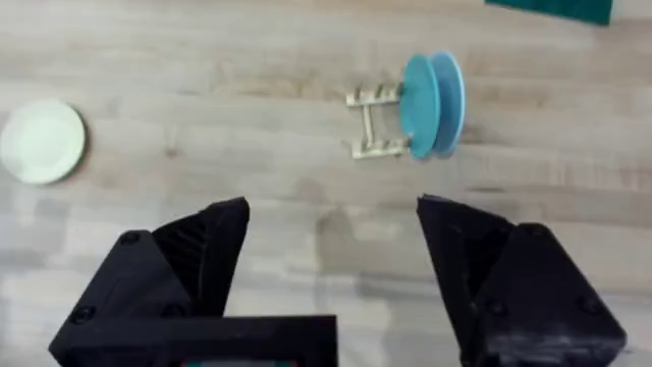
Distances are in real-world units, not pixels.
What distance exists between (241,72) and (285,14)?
10.1 cm

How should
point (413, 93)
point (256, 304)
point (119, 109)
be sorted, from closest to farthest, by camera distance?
point (413, 93), point (256, 304), point (119, 109)

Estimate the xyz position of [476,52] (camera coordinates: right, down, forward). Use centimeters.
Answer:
(19.1, -16.5, 48.9)

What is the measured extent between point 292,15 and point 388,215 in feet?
0.980

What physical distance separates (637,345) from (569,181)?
20.3 cm

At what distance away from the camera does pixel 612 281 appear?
445mm

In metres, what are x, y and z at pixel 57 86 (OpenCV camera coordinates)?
(-0.374, -0.126, 0.510)

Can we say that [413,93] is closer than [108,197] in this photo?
Yes

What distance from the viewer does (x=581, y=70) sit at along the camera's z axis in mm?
479

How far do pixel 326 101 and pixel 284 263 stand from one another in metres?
0.215

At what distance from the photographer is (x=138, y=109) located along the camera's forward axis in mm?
500

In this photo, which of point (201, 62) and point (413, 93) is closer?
point (413, 93)

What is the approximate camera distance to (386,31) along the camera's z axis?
0.499 metres

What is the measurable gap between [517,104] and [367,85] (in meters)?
0.193

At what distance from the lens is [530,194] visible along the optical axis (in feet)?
1.514

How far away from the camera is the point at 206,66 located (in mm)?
504

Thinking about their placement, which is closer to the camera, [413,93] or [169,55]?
[413,93]

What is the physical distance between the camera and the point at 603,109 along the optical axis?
0.471m

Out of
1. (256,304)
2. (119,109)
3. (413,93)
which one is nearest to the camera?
(413,93)

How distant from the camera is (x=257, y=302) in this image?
1.515ft

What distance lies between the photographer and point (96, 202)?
1.595ft

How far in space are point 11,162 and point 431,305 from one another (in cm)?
57.8

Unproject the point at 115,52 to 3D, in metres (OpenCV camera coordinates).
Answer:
(-0.296, -0.173, 0.512)
